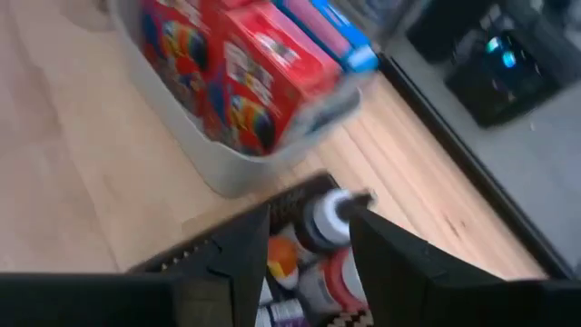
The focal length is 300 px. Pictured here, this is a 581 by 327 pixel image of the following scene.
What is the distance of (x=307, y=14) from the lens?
0.635ft

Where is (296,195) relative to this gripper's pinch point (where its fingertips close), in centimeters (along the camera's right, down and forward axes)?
(-0.5, 0.4, 10.8)

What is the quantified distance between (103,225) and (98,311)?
0.21 metres

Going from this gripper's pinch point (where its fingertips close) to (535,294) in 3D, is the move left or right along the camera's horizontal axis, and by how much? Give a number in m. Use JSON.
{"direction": "right", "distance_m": 0.020}

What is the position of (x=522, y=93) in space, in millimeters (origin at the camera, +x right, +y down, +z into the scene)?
(1427, -440, 1777)

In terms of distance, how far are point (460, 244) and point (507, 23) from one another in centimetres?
209.8

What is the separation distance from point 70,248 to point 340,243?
177 mm

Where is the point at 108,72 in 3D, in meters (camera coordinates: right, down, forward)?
(-0.165, -0.085, 0.268)

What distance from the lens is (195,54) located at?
8.84 inches

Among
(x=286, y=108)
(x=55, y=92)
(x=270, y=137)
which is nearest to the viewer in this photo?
(x=286, y=108)

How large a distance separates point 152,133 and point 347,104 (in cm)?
16.7

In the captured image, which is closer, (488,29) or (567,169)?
(488,29)

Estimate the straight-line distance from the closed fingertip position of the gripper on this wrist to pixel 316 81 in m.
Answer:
0.09

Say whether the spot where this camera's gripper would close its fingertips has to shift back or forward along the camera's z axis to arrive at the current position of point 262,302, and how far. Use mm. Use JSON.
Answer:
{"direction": "forward", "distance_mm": 72}

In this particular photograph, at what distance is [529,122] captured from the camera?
7.479 ft

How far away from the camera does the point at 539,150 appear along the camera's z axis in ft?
7.00

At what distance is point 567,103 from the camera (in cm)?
266.5

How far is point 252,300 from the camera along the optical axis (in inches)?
2.99

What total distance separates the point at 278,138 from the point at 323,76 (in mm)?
50

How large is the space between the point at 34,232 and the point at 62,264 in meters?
0.03

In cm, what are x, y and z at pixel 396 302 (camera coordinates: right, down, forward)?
(2.6, 3.3, 7.1)

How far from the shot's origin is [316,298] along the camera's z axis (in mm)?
189

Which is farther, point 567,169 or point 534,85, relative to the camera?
point 567,169

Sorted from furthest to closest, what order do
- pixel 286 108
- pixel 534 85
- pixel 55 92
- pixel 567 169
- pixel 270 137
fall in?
1. pixel 567 169
2. pixel 534 85
3. pixel 55 92
4. pixel 270 137
5. pixel 286 108

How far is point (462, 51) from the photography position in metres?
2.01

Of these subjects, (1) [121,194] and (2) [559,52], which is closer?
(1) [121,194]

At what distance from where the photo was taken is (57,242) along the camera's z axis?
0.634 ft
